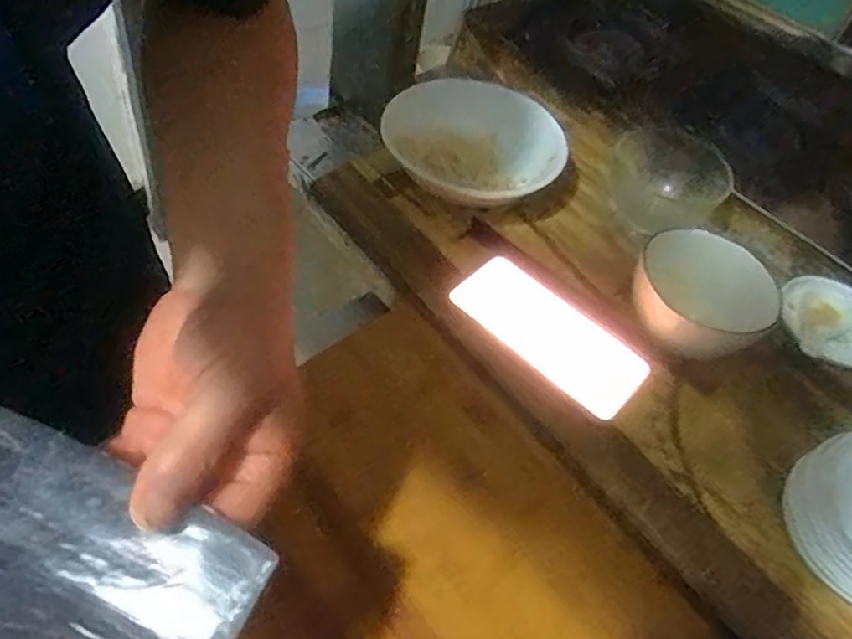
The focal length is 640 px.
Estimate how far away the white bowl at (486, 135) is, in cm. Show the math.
Endpoints: (383, 142), (568, 142)
Actual size ≈ 17.9 cm
Size in the image = 568 - 383 = 185 px
Depth = focal length × actual size / size in the image = 640 × 17.9 / 185 = 61.9 cm
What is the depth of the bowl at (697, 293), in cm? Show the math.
Endpoints: (631, 293), (780, 293)
Actual size ≈ 12.0 cm
Size in the image = 780 - 631 = 149 px
Depth = focal length × actual size / size in the image = 640 × 12.0 / 149 = 51.5 cm
